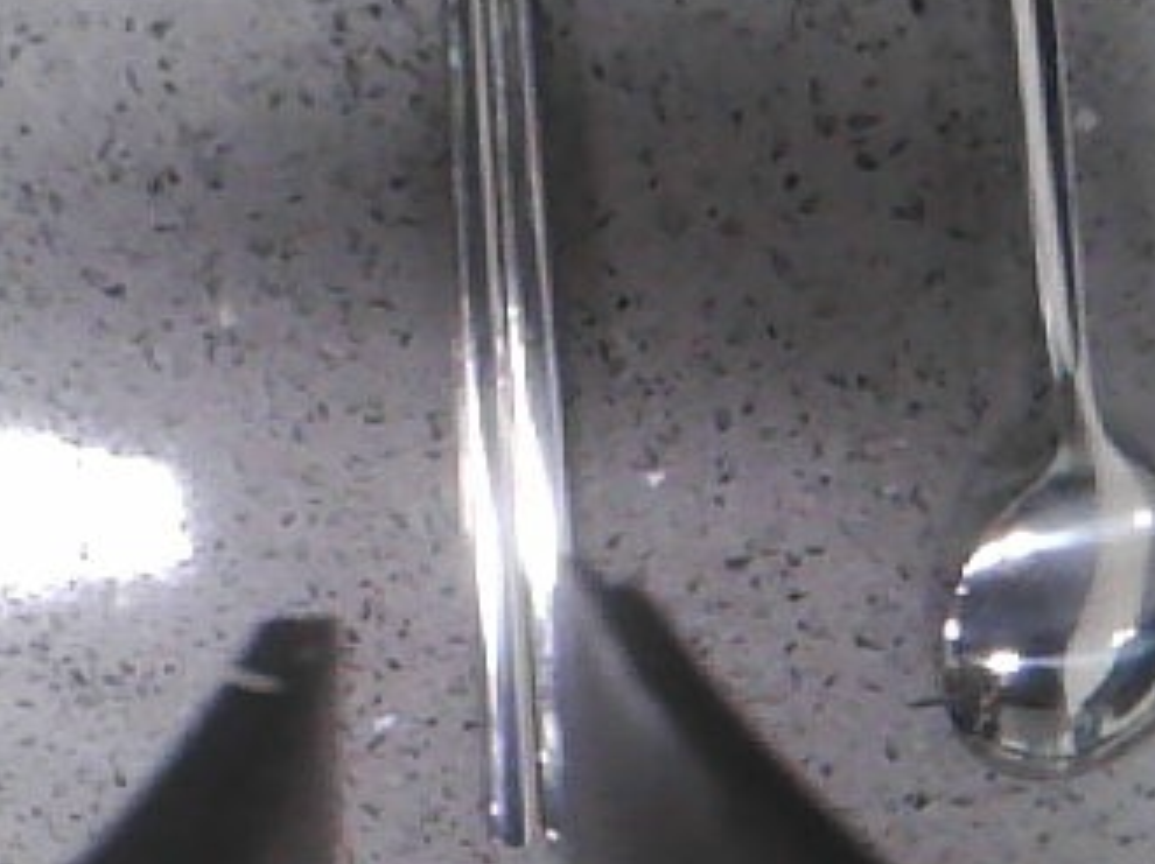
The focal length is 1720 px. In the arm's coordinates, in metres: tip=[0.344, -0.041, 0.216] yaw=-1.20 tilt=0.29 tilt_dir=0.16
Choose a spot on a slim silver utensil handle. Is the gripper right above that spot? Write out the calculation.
Slim silver utensil handle: at (505, 365)
Where the gripper would land: (414, 461)
Offset right in the image: about 0.012 m
Offset up in the image: about 0.011 m
Image right, in the arm's axes = (cos(yaw), sin(yaw)) = (cos(-1.20), sin(-1.20)) = (0.362, -0.932)
Image up, in the arm's axes = (-sin(yaw), cos(yaw)) = (0.932, 0.362)
Move = offset right * image right + offset up * image up = 0.012 * (0.362, -0.932) + 0.011 * (0.932, 0.362) = (0.015, -0.007) m
New position = tip + move = (0.344, -0.041) + (0.015, -0.007) = (0.359, -0.048) m
Distance to move = sqrt(0.015^2 + (-0.007)^2) = 0.017 m
Lined up (within 0.02 m)? 0.017 < 0.02, so yes
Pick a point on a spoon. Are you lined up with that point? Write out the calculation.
Spoon: at (1076, 634)
Where the gripper would land: (414, 461)
Offset right in the image: about 0.087 m
Offset up in the image: about -0.026 m
Image right, in the arm's axes = (cos(yaw), sin(yaw)) = (cos(-1.20), sin(-1.20)) = (0.362, -0.932)
Image up, in the arm's axes = (-sin(yaw), cos(yaw)) = (0.932, 0.362)
Move = offset right * image right + offset up * image up = 0.087 * (0.362, -0.932) + (-0.026) * (0.932, 0.362) = (0.007, -0.090) m
New position = tip + move = (0.344, -0.041) + (0.007, -0.090) = (0.351, -0.131) m
Distance to move = sqrt(0.007^2 + (-0.090)^2) = 0.090 m
Lined up (within 0.02 m)? 0.090 >= 0.02, so no
